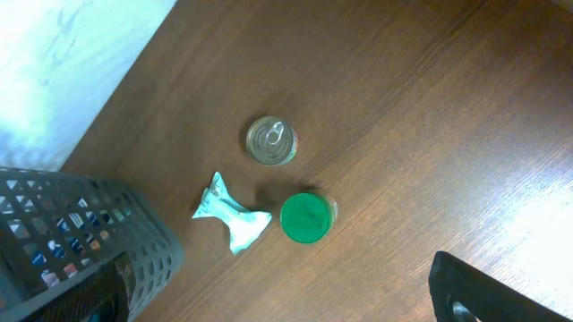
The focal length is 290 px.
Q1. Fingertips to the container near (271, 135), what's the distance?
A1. About 35.5 cm

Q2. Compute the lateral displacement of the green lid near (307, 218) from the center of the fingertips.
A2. Right: 2.9 cm

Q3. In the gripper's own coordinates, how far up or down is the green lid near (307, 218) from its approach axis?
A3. Down: 15.1 cm

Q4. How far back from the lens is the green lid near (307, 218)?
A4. About 37.2 cm

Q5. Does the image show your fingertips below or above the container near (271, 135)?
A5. Below

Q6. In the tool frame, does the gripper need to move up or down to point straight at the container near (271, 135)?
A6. Down

